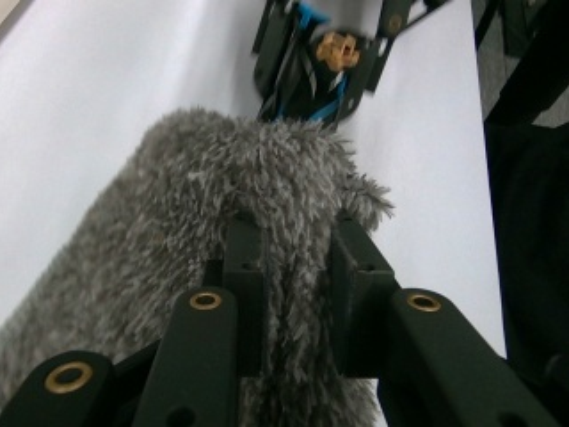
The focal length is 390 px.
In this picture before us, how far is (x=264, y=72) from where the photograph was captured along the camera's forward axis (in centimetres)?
17.5

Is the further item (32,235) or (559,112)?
(559,112)

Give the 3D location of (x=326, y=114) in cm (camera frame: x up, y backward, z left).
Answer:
(4.4, -17.3, -1.8)

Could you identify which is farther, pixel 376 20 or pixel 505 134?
pixel 505 134

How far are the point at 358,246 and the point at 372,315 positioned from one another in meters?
0.015

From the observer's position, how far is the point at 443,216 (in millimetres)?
210

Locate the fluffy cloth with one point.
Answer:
[214, 177]

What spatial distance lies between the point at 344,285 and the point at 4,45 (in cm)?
24.2

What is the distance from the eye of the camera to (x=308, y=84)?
168 mm

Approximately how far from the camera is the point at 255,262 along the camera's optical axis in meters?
0.079

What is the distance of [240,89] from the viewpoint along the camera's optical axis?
0.221m

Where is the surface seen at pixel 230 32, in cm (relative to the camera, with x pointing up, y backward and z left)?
(11.1, -23.5, 3.4)

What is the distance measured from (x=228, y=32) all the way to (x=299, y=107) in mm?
99

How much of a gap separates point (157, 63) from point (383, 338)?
0.666 ft

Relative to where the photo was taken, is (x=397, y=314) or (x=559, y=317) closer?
(x=397, y=314)

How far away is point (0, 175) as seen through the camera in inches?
7.19

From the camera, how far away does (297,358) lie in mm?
87

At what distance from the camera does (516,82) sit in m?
0.479
